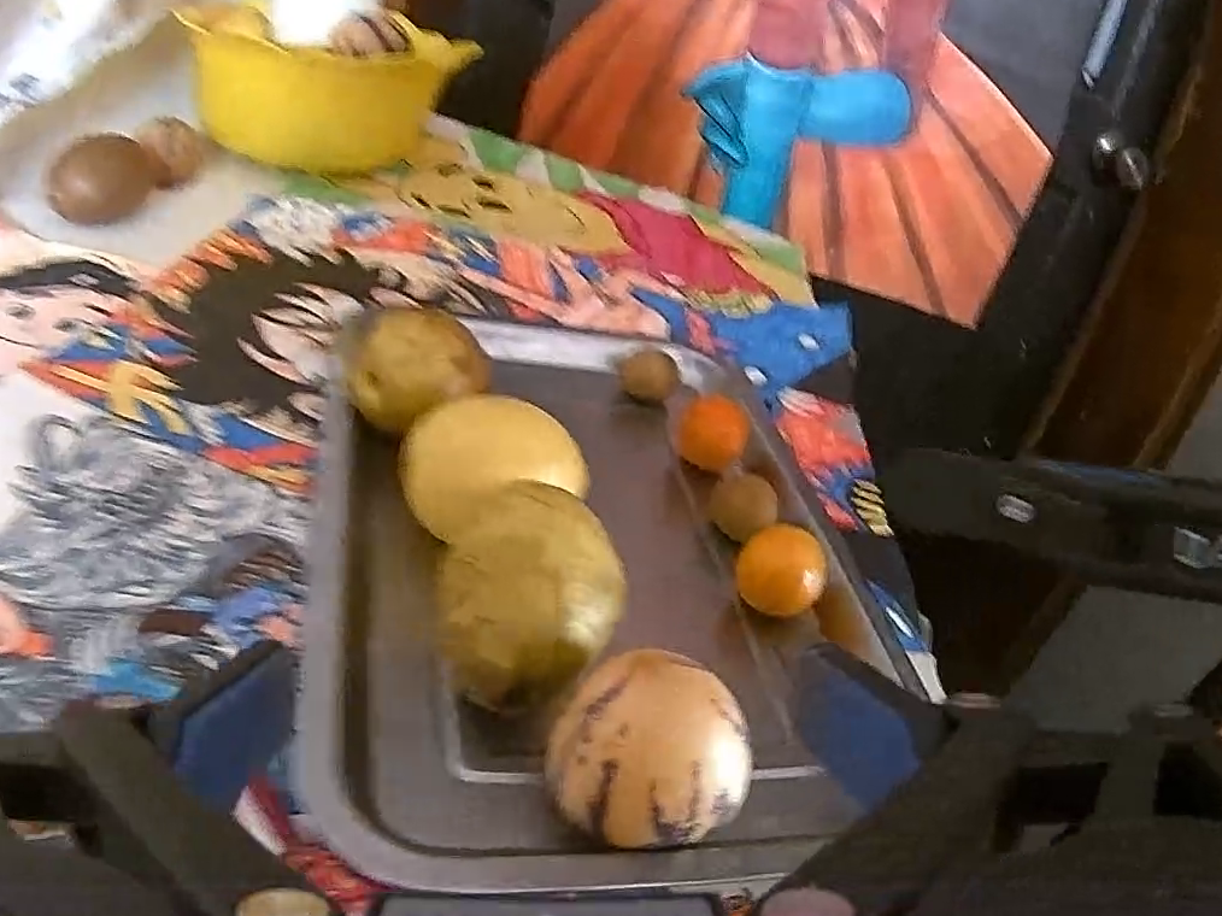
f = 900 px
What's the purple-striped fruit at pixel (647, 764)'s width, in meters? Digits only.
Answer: 0.052
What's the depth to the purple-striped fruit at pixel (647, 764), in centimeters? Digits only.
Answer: 20.2
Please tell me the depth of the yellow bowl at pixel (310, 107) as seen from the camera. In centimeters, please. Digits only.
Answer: 52.8
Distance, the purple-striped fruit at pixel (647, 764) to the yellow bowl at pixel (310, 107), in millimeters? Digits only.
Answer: 468
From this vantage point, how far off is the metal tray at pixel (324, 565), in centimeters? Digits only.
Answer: 27.0
